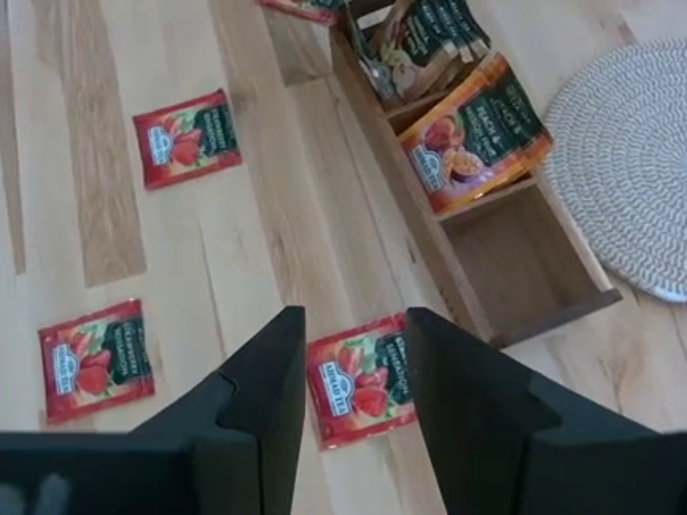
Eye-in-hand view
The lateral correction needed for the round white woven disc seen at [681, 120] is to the right.
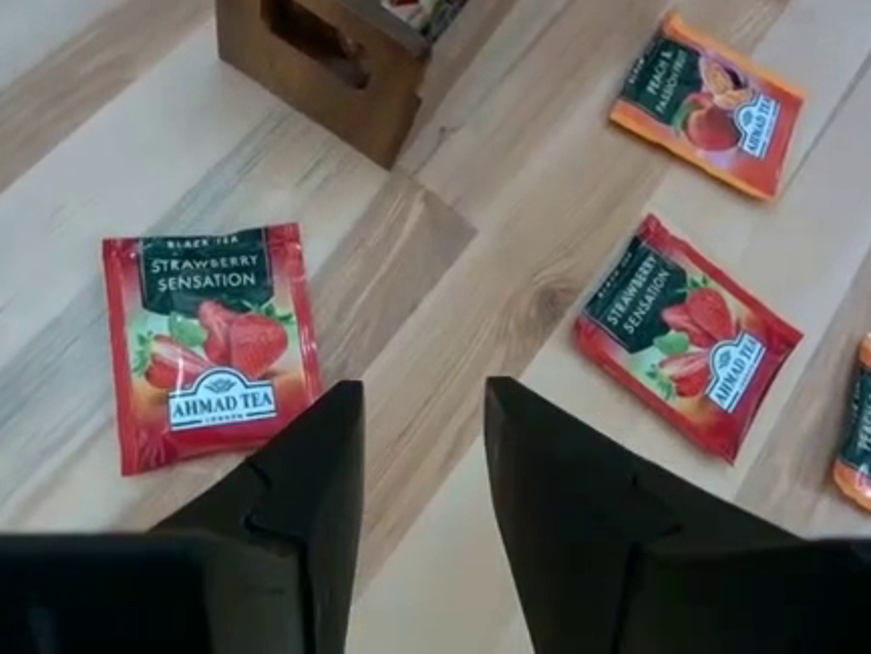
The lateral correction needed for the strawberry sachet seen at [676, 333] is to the right.
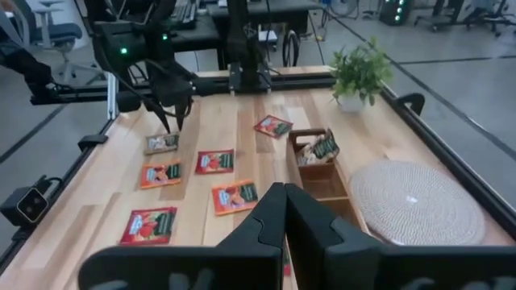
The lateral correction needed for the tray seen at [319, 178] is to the right.
